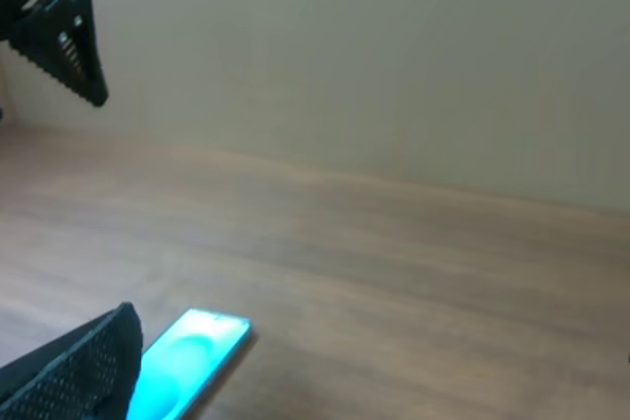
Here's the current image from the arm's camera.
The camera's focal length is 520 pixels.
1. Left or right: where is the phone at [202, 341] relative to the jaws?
left
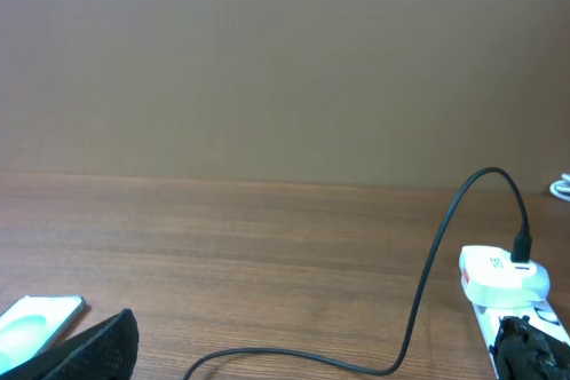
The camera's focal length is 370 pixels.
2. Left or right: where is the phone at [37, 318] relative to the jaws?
left
